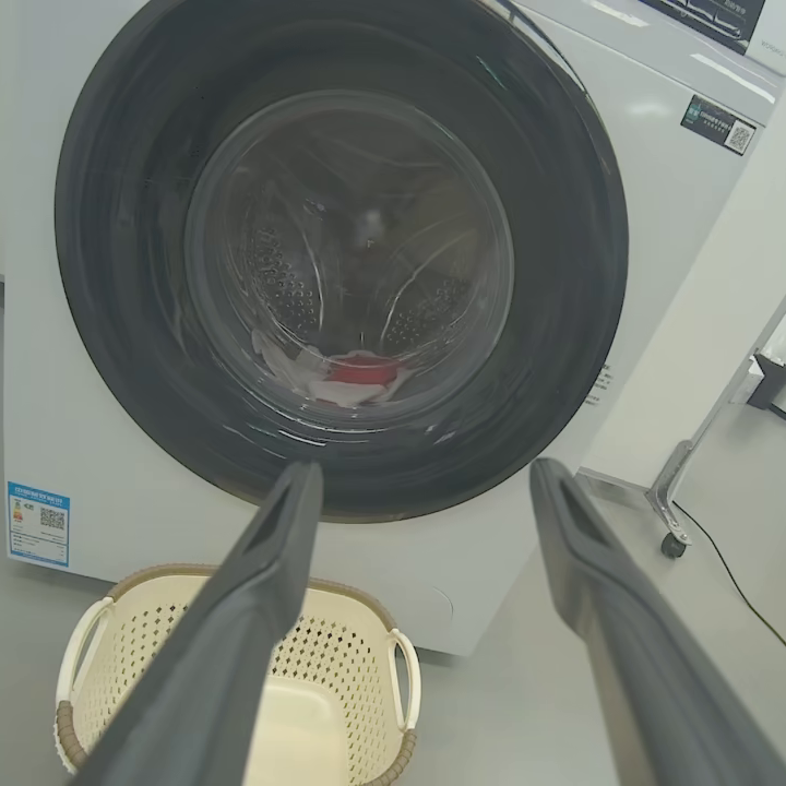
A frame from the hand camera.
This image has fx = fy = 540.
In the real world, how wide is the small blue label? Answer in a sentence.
It's about 6.8 centimeters across.

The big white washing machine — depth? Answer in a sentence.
It's roughly 48.9 centimeters from the lens.

